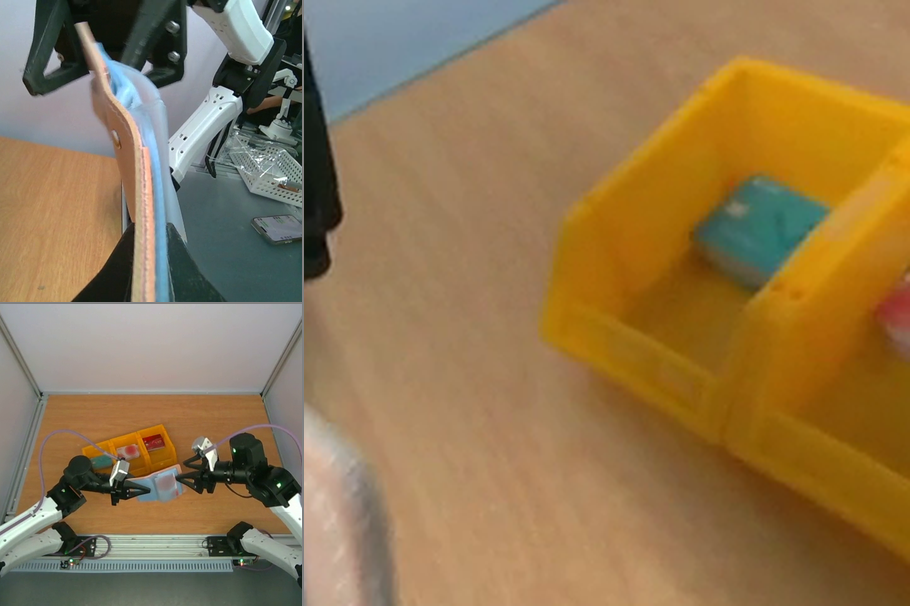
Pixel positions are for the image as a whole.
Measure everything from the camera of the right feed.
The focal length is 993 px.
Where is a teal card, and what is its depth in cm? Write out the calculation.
Pixel: (755, 227)
Endpoints: (717, 266), (793, 192)
Apparent size = √((793 − 717)² + (266 − 192)²) = 106 px
Physical size ≈ 5.8 cm
Distance from the camera = focal length × physical size / apparent size = 993 × 5.8 / 106 = 54.3 cm
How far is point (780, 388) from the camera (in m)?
0.436
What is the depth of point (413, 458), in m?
0.529
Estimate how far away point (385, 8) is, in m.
0.767
